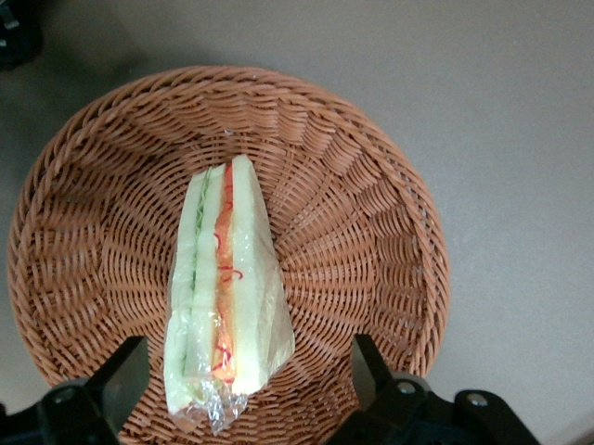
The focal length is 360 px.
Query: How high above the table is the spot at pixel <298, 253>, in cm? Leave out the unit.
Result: 1.6
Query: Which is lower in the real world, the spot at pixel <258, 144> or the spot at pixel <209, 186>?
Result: spot at pixel <258, 144>
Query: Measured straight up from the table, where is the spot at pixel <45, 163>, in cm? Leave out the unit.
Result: 5.7
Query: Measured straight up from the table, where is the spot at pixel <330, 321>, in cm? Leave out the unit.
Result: 1.6
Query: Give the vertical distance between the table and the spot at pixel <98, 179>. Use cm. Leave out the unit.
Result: 3.0
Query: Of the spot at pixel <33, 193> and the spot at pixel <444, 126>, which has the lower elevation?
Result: spot at pixel <444, 126>
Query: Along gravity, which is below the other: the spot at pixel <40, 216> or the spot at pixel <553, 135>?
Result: spot at pixel <553, 135>
